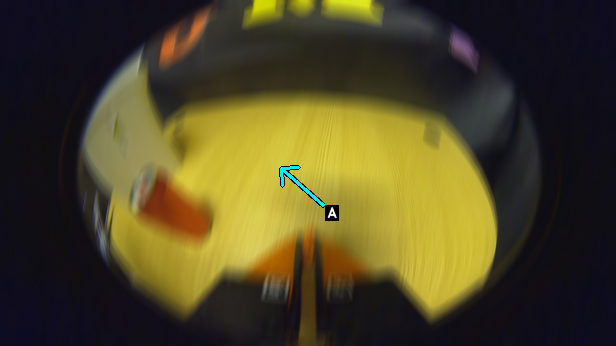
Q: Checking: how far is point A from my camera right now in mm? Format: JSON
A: {"result_mm": 241}
